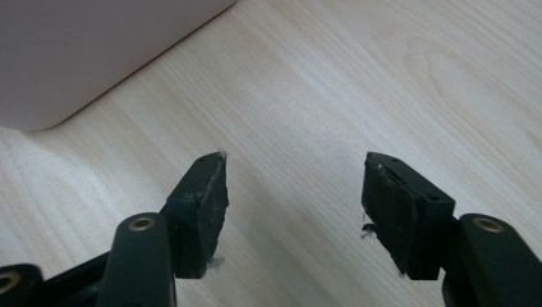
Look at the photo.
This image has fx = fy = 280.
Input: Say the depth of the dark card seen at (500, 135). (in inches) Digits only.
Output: not in view
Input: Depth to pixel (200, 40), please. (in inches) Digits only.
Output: 6
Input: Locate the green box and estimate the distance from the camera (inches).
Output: no green box in view
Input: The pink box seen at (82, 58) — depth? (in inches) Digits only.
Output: 4
